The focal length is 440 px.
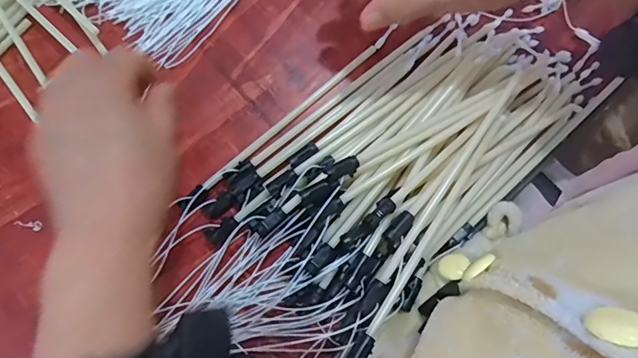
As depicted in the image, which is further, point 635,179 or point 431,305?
point 431,305

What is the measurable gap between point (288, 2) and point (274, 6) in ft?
0.039

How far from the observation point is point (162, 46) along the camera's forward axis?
360 millimetres

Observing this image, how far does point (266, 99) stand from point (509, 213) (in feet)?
0.663

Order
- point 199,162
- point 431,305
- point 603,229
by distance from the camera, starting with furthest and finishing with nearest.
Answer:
point 199,162
point 431,305
point 603,229

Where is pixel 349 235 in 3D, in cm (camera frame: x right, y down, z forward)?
(2.0, 3.8, 29.6)

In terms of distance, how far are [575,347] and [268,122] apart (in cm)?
25.5

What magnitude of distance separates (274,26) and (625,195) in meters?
0.278

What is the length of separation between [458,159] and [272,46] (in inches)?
6.87

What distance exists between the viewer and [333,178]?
0.296 metres

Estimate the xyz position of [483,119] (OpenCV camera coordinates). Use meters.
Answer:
(0.118, -0.043, 0.320)

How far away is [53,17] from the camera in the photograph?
36.1 centimetres

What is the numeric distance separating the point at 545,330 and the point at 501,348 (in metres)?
0.019

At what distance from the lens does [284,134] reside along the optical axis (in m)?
0.350

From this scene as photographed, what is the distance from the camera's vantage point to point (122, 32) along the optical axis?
1.203 ft

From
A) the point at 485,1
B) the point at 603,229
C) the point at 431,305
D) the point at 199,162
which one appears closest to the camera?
the point at 603,229

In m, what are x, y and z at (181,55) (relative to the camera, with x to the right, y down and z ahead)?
(-0.112, -0.100, 0.360)

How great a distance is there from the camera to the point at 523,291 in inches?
7.75

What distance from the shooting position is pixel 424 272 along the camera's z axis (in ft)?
1.008

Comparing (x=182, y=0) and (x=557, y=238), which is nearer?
(x=557, y=238)

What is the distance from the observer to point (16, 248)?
0.325 metres

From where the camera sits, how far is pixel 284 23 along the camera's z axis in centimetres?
36.8

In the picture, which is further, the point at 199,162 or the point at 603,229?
the point at 199,162
